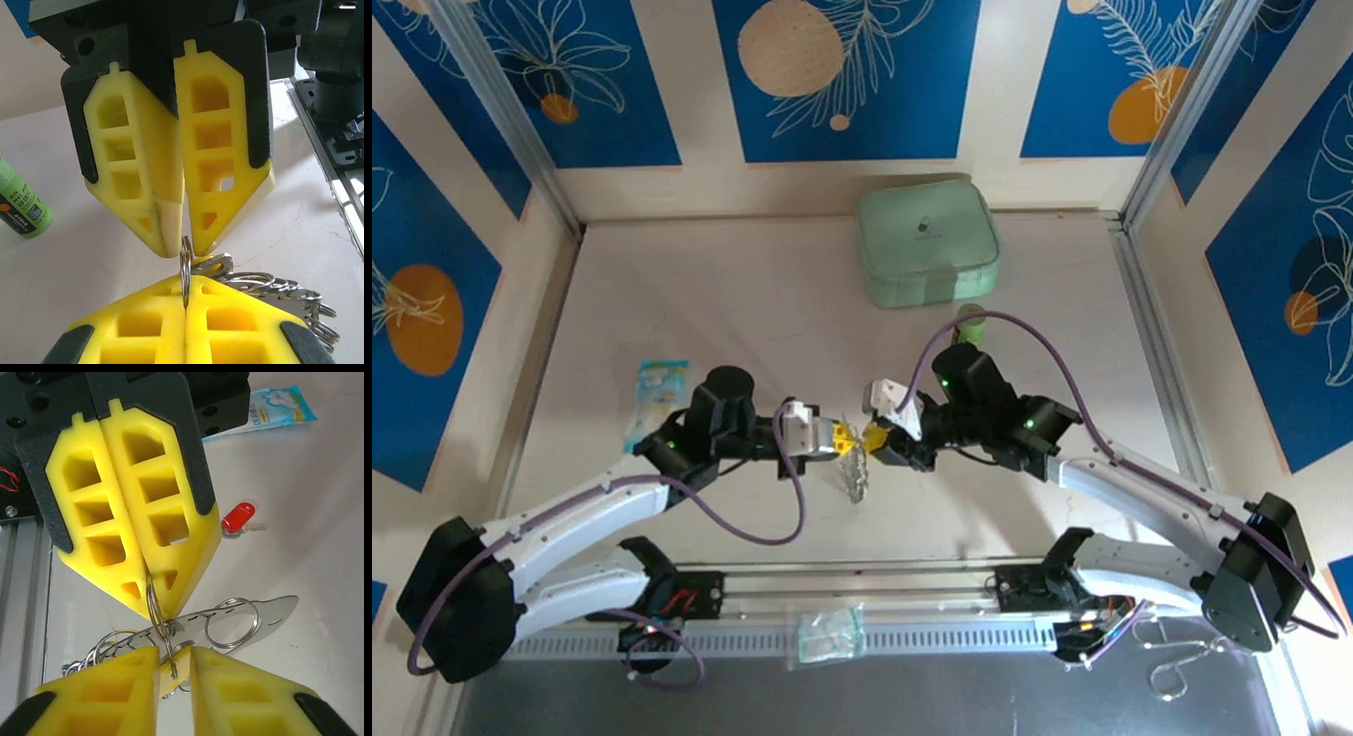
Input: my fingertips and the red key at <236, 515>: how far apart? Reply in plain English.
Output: Distance from the fingertips to the red key at <236, 515>: 270 mm.
